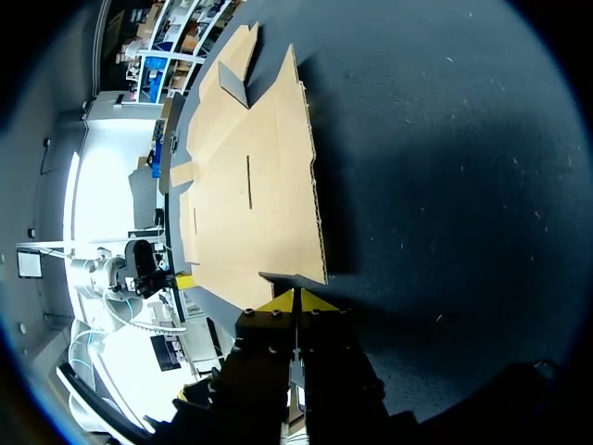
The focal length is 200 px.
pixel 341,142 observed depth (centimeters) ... 8
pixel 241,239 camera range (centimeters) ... 15
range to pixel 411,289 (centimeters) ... 6
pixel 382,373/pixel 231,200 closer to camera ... pixel 382,373
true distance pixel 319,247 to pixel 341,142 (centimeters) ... 5
